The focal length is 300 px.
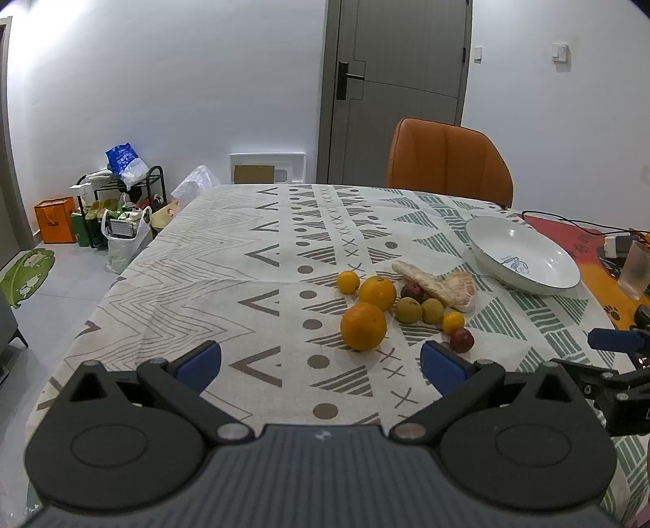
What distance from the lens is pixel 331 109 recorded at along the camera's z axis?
156.7 cm

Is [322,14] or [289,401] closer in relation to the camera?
[289,401]

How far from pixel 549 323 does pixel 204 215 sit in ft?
1.784

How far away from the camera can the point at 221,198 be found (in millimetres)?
549

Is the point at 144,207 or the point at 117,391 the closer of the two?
the point at 117,391

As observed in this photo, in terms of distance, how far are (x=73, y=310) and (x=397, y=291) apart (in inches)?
66.47

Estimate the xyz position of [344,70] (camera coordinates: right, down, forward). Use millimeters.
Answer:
(126, -1137, 1438)

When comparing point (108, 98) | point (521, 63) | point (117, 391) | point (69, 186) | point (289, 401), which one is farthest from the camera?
point (69, 186)

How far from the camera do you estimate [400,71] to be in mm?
1443

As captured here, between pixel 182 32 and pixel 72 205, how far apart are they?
1.396m

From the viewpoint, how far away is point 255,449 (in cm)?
5.3

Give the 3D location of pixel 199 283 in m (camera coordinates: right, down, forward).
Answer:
(-0.139, 0.014, 0.322)

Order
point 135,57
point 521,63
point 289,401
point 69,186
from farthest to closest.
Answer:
point 69,186, point 135,57, point 521,63, point 289,401

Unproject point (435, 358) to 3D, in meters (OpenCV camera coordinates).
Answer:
(0.049, 0.038, 0.120)

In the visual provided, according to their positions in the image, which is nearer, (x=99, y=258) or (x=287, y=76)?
(x=287, y=76)

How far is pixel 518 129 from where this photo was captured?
3.602 ft

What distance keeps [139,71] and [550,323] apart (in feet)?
7.050

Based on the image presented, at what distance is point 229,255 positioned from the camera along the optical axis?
0.370 meters

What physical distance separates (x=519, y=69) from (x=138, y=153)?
2.222m

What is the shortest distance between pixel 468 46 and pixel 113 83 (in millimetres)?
2237

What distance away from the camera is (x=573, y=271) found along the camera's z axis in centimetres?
34.6

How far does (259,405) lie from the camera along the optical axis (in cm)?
20.8

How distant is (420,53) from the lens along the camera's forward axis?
4.509ft
